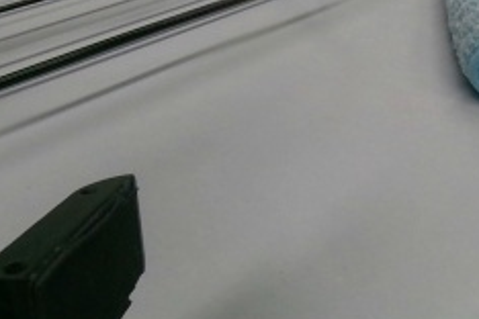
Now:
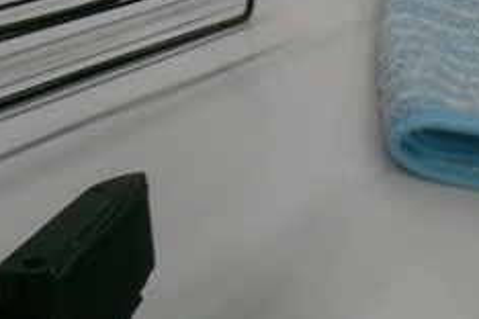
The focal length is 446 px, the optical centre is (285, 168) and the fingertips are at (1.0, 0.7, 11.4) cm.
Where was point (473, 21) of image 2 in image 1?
out of view
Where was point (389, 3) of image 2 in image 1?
out of view
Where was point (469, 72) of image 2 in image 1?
out of view
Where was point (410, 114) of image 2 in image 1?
out of view
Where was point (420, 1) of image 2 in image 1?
out of view
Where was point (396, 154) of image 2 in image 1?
[475, 82]
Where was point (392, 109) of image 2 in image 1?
[470, 39]
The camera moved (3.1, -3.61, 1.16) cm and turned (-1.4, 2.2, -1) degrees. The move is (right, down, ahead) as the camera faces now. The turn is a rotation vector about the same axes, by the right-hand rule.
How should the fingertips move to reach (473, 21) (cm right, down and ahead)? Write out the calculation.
In image 1: out of view, so can't triangulate
Estimated depth: about 23.2 cm
Right of the camera = (x - centre x) * depth / focal length = (473 - 285) * 23.2 / 446 = 9.8 cm
Down from the camera = (y - centre y) * depth / focal length = (21 - 168) * 23.2 / 446 = -7.6 cm
Offset = (right, down, depth) - fingertips = (9.8, -7.6, 23.2) - (1.0, 0.7, 11.4) = (8.8, -8.3, 11.8) cm
Would closing now pinch that exact spot? no
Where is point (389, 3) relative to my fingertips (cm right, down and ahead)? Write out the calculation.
In image 1: out of view, so can't triangulate
Estimated depth: about 23.9 cm
Right of the camera = (x - centre x) * depth / focal length = (389 - 285) * 23.9 / 446 = 5.6 cm
Down from the camera = (y - centre y) * depth / focal length = (3 - 168) * 23.9 / 446 = -8.8 cm
Offset = (right, down, depth) - fingertips = (5.6, -8.8, 23.9) - (1.0, 0.7, 11.4) = (4.6, -9.5, 12.5) cm
Would closing now pinch that exact spot? no
